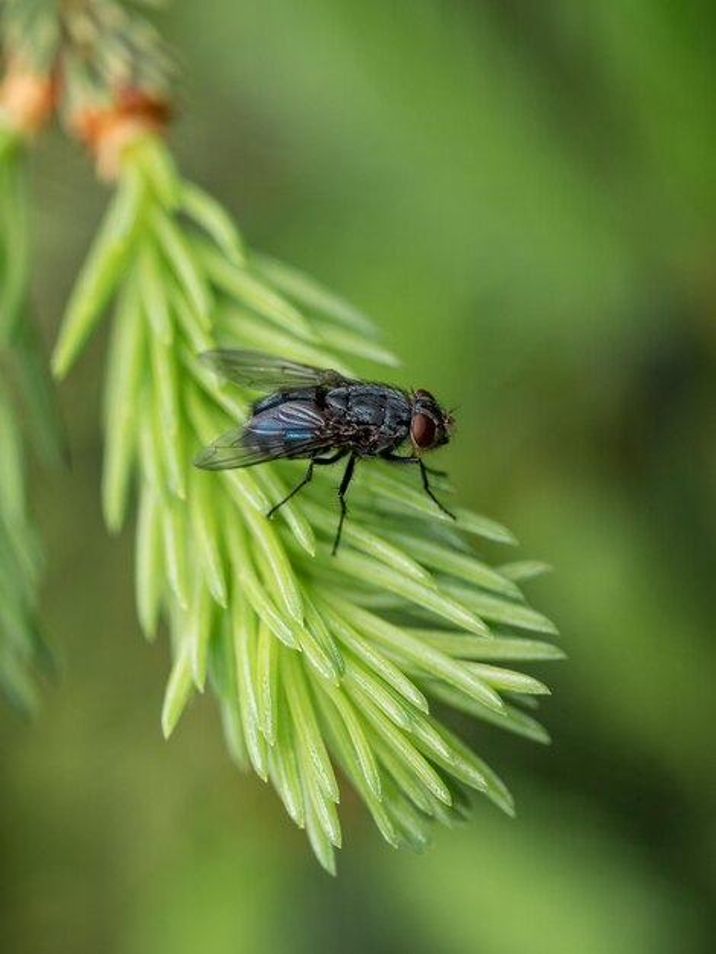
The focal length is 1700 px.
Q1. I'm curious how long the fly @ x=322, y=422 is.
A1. ~10 millimeters

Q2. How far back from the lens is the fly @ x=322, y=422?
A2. ~69 millimeters

